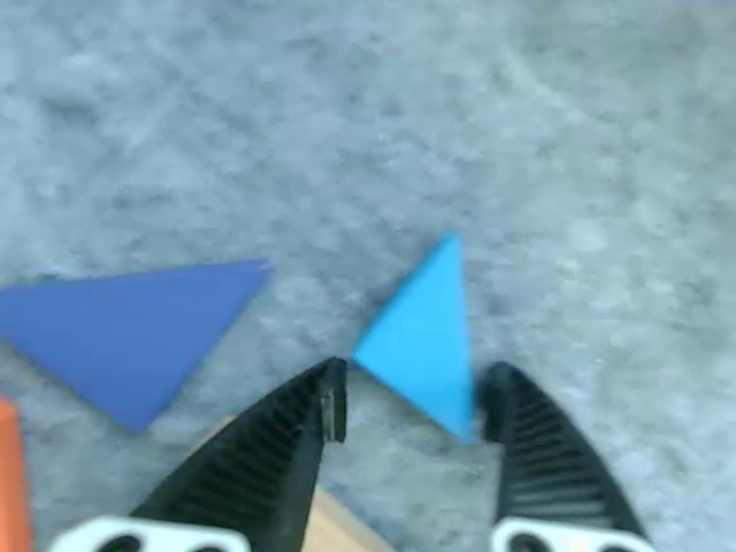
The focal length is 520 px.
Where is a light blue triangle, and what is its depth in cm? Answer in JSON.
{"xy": [412, 347], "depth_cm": 10.9}
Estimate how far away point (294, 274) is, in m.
0.114
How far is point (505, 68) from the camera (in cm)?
11.0
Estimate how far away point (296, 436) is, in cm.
9.7
